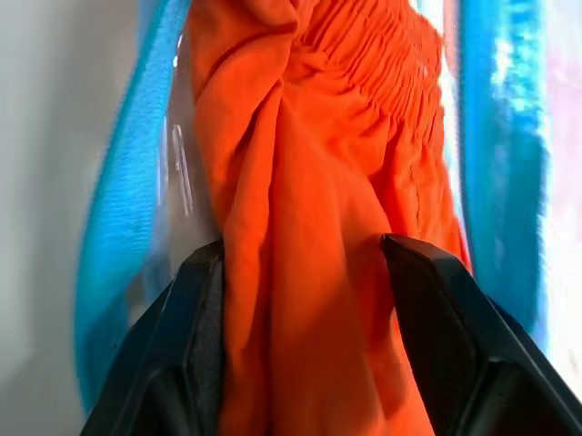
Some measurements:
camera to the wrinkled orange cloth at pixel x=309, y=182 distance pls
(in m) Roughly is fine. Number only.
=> 0.09
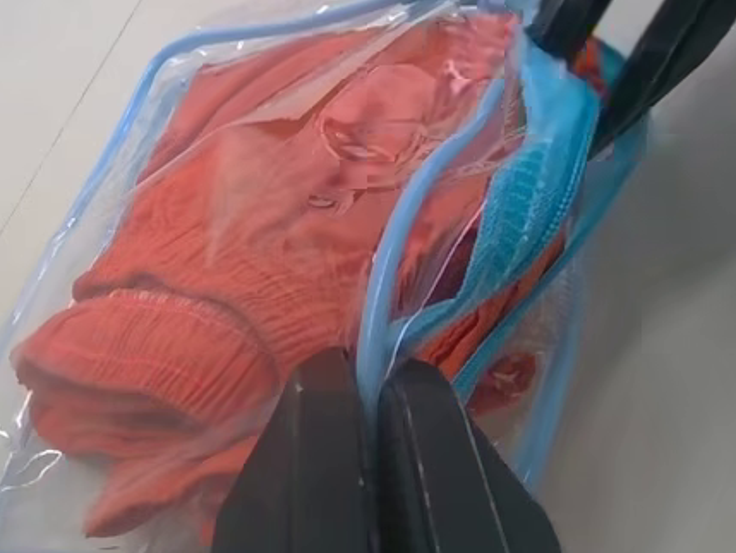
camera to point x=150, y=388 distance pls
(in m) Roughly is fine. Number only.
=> 0.12
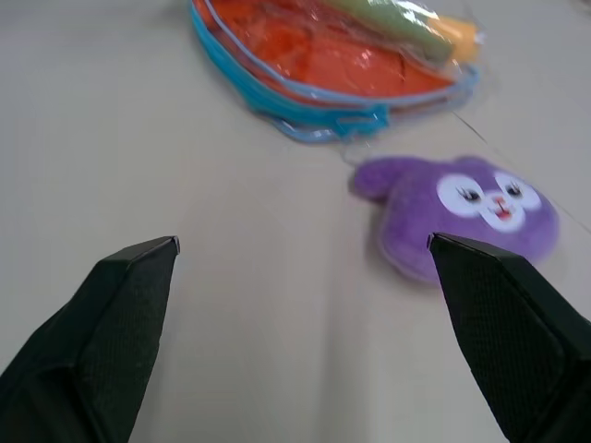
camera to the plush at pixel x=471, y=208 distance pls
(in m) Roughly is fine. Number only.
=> 0.19
